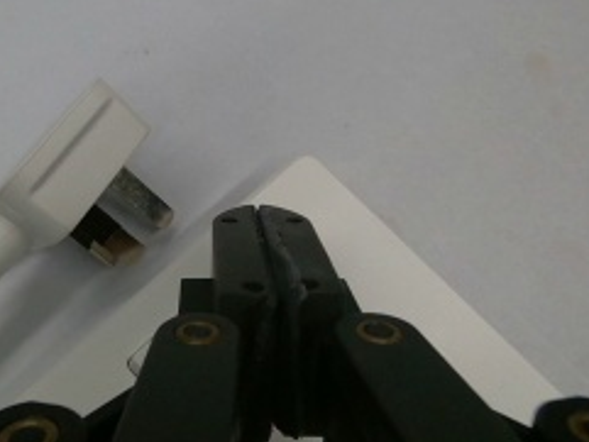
Say the depth of the white plug @ (74, 174). No need to be exact. Answer in a sentence. I'd say 103 mm.
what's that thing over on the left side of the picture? it's a white electrical plug with metal prongs.
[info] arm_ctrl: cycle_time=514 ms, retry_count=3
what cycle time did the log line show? 514 ms
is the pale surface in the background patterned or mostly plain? mostly plain, with a few faint smudges
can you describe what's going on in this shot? a dark gripper with its jaws closed is reaching in from the bottom of the picture, over a flat white object with a rounded corner. a white plug with metal prongs lies to the left, and everything sits on a pale, plain surface.
Not the pixel distance, the real one: how far is the point at (372, 57) from the white plug @ (74, 174)? No need to be exact. Tell me briefly. Looks like 102 mm.
Give the depth of the point at (59, 282) relative to the camera. No need to be exact. Answer in a sentence. That's 126 mm.
